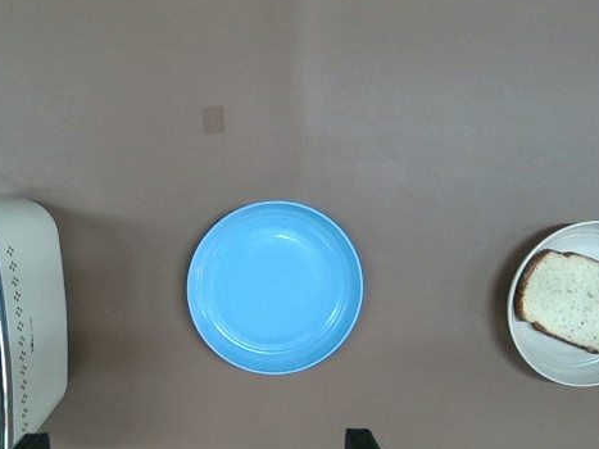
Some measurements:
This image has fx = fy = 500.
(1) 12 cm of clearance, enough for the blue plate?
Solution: no
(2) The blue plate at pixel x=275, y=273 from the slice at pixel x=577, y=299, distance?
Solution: 35.8 cm
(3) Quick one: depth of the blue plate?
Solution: 57.3 cm
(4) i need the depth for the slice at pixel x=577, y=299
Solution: 57.8 cm
